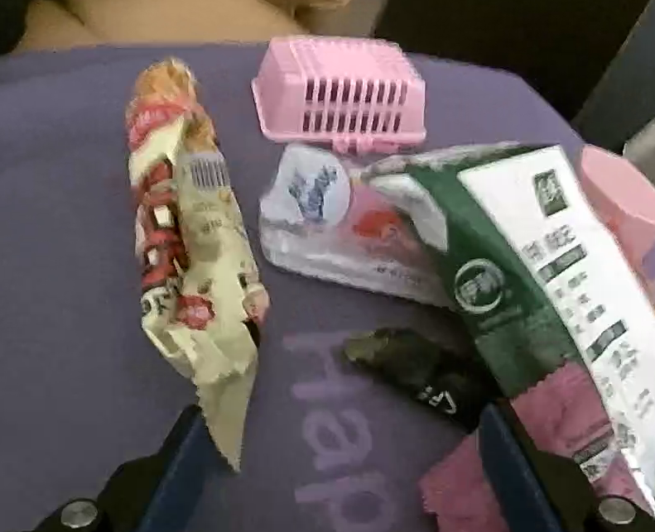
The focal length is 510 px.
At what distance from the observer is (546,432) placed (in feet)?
0.352

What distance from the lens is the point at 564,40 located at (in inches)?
17.06

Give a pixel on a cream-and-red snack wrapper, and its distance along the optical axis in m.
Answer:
(193, 242), 0.129 m

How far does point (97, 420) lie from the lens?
0.126m

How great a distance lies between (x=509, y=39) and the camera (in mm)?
510

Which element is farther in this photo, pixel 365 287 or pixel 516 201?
pixel 365 287

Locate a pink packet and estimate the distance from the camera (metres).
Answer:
[483,524], 0.113 metres

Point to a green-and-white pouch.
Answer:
(557, 292)

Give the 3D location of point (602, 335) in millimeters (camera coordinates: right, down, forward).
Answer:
(82, 20, 135)

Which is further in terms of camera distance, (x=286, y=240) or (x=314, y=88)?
(x=314, y=88)

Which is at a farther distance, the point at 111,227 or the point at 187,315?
the point at 111,227

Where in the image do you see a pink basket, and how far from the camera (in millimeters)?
(342, 93), 222 millimeters

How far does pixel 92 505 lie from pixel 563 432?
10.1 centimetres

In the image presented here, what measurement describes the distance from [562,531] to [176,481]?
70 mm

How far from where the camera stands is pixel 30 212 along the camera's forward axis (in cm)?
16.6

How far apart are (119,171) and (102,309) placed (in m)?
0.067

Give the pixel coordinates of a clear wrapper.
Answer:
[325, 226]

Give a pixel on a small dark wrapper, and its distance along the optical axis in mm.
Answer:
(416, 375), 146 mm

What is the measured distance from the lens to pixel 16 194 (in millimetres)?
169

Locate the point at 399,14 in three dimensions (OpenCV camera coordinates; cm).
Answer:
(11.1, -40.0, 73.1)

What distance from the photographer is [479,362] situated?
0.489ft

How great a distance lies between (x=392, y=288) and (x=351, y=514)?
0.259 ft

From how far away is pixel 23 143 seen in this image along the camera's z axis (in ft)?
0.611
